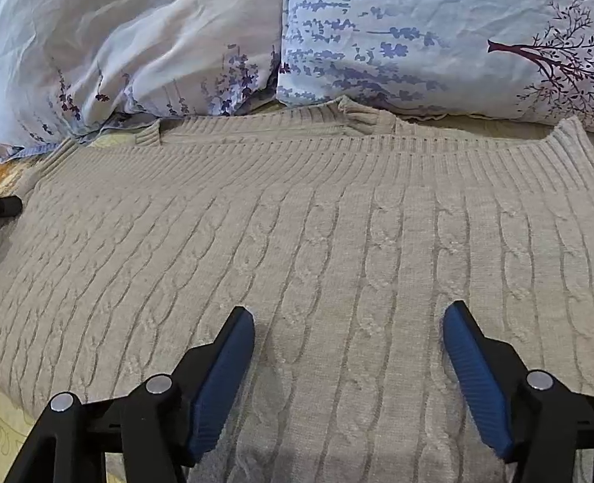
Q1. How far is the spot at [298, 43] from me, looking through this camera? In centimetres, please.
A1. About 22.1 centimetres

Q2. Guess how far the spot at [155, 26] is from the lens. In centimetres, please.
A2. About 24.7 centimetres

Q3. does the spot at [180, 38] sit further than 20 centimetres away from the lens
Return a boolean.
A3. True

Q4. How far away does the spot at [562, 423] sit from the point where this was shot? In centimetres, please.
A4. About 5.3 centimetres

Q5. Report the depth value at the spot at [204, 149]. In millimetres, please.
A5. About 255 millimetres

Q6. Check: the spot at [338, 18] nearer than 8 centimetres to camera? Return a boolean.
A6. False

